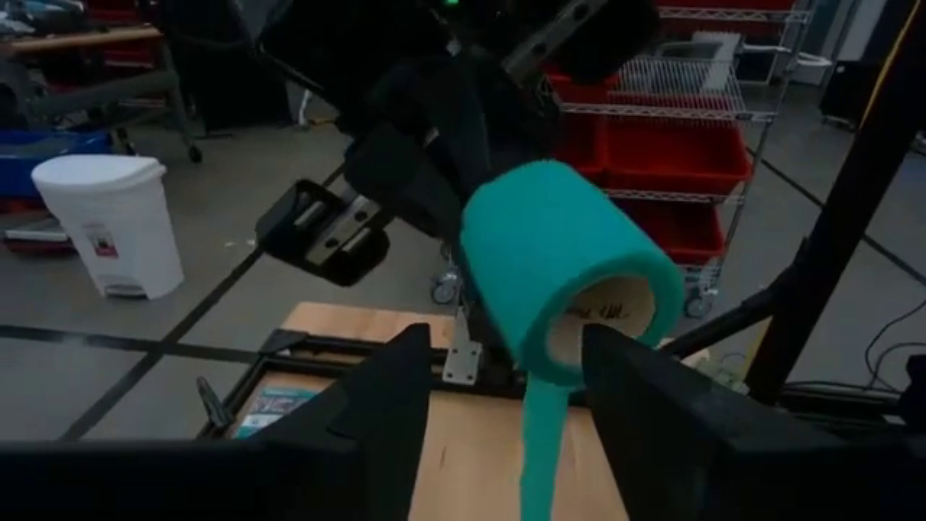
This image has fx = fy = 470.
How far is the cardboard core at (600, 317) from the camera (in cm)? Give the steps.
Actual size ≈ 2.9 cm
Opposite edges: (547, 344), (651, 292)
Size in pixels = √((651 − 547)² + (344 − 292)²) = 116 px
Distance from the camera = focal length × actual size / size in pixels = 470 × 2.9 / 116 = 11.8 cm
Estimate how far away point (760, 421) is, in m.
0.062
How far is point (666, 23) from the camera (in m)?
1.617
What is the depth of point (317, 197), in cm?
21.2
